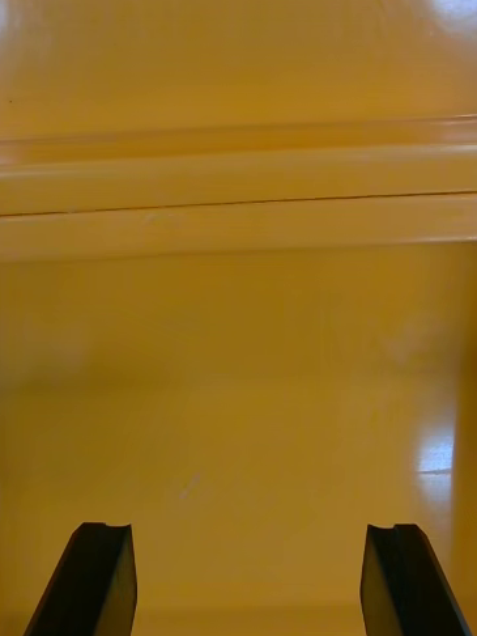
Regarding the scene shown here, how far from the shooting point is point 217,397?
0.25 m

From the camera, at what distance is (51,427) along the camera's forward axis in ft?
0.86

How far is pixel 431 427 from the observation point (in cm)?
25.9

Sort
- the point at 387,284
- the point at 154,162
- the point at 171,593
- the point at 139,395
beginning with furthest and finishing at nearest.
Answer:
the point at 171,593 > the point at 139,395 > the point at 387,284 > the point at 154,162

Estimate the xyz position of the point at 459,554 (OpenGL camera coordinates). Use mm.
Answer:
(123, -131, -290)

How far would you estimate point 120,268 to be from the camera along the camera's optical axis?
0.23 m

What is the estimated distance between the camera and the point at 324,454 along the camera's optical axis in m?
0.27

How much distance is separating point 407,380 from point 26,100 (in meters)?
0.21

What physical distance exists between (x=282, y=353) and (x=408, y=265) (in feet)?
0.23

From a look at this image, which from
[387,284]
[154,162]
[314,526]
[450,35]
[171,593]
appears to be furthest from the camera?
[171,593]

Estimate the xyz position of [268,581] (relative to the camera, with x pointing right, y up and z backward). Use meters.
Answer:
(0.017, -0.149, -0.299)

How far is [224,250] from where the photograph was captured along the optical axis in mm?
161

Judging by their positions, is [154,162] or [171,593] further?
[171,593]

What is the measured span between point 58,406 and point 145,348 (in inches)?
2.16

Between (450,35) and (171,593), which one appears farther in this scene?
(171,593)

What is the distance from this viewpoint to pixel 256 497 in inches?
10.89

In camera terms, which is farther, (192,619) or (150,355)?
(192,619)

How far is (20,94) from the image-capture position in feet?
0.67

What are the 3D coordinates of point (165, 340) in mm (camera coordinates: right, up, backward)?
(-34, -10, -243)

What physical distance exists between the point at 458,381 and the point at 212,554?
16.2cm

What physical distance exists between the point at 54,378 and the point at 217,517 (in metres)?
0.11

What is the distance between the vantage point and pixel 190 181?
154mm

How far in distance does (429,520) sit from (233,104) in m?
0.23
